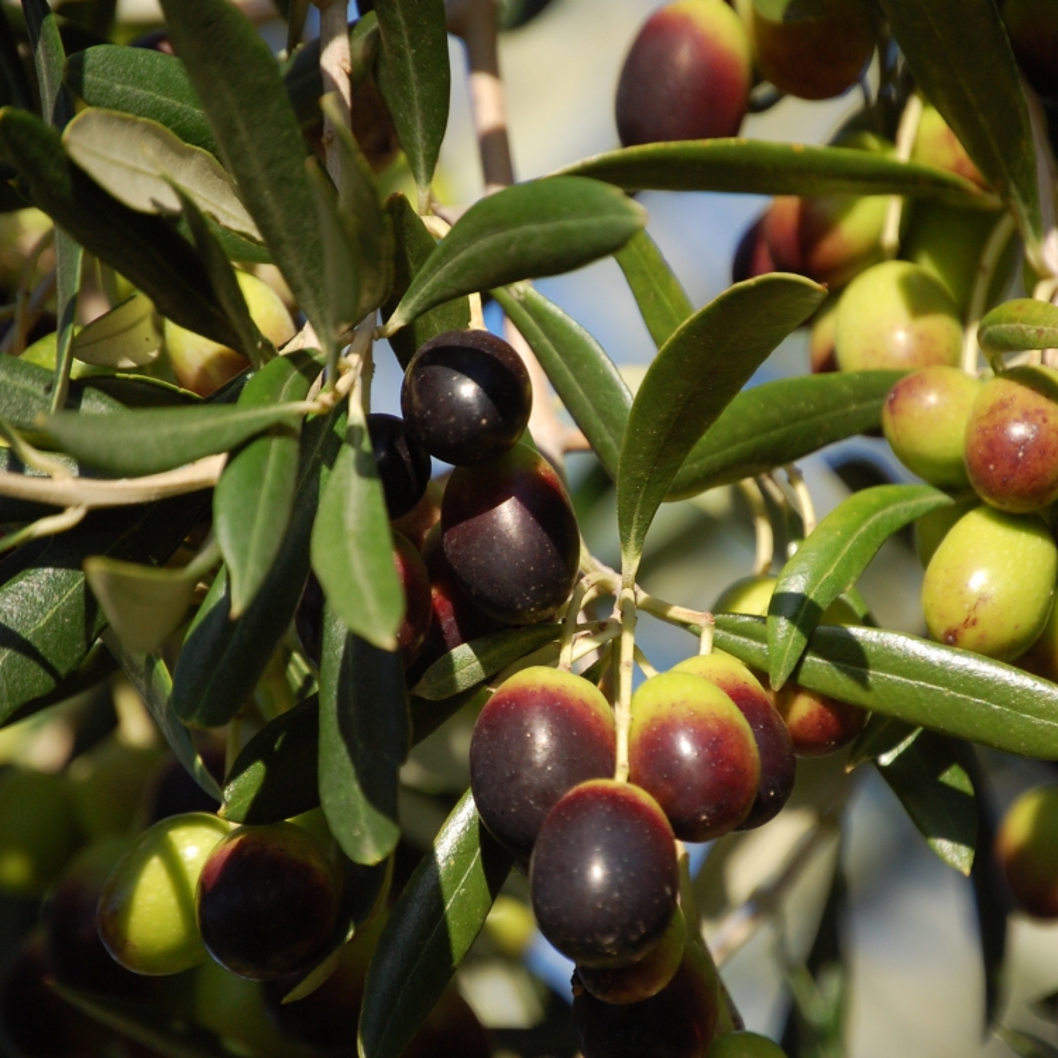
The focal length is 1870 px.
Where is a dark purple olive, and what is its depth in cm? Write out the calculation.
Pixel: (511, 536)
Edge pixels: (494, 460), (531, 622)
Span in pixels = √((531 - 494)² + (622 - 460)²) = 166 px
Real span ≈ 2.0 cm
Distance from the camera = focal length × real span / span in pixels = 1870 × 2.0 / 166 = 22.5 cm
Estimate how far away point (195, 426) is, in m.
0.200
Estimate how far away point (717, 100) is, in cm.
30.6
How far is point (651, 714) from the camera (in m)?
0.215
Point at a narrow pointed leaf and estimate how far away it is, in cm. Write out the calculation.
Pixel: (770, 169)
Edge pixels: (563, 169), (982, 195)
Span in pixels = √((982 - 563)² + (195 - 169)²) = 420 px
Real span ≈ 5.2 cm
Distance from the camera = focal length × real span / span in pixels = 1870 × 5.2 / 420 = 23.2 cm
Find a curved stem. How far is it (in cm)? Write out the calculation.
Pixel: (983, 288)
Edge pixels: (962, 368), (1005, 213)
Span in pixels = √((1005 - 962)² + (368 - 213)²) = 161 px
Real span ≈ 2.5 cm
Distance from the camera = focal length × real span / span in pixels = 1870 × 2.5 / 161 = 29.0 cm
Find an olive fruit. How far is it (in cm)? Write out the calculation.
Pixel: (604, 873)
Edge pixels: (600, 965), (608, 779)
Span in pixels = √((608 - 600)² + (965 - 779)²) = 186 px
Real span ≈ 2.0 cm
Distance from the camera = focal length × real span / span in pixels = 1870 × 2.0 / 186 = 20.1 cm
